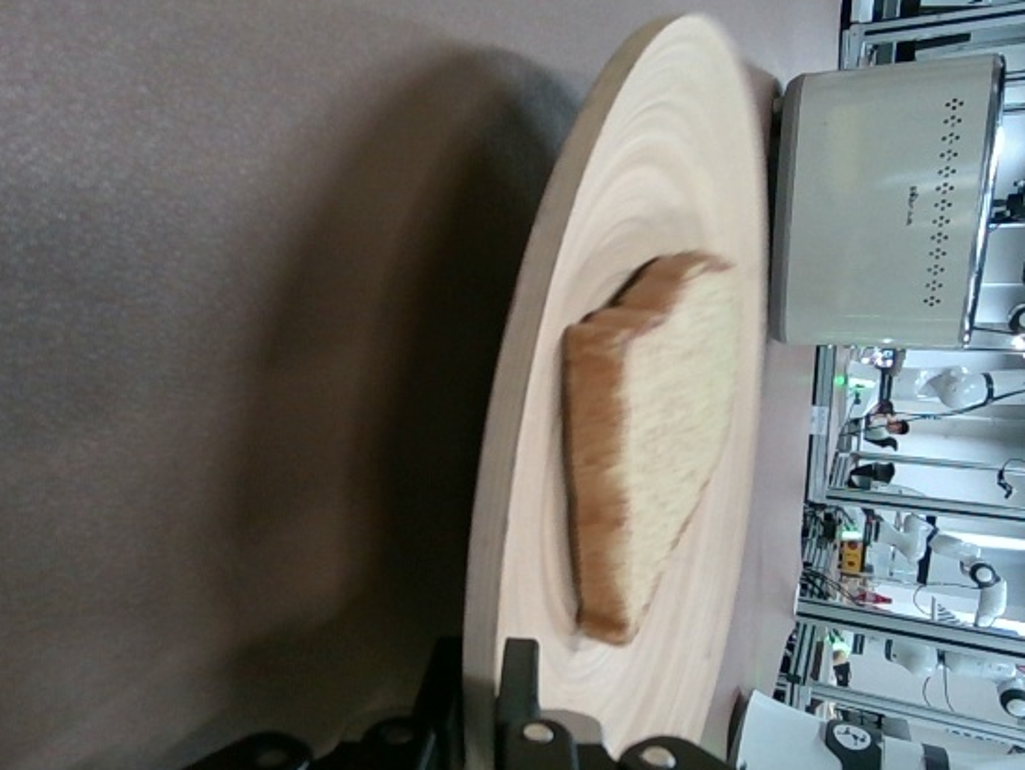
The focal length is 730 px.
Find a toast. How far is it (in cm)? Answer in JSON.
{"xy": [655, 446], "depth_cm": 22.8}
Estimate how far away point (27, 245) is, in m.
0.098
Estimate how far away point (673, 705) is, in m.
0.325
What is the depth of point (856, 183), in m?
0.630
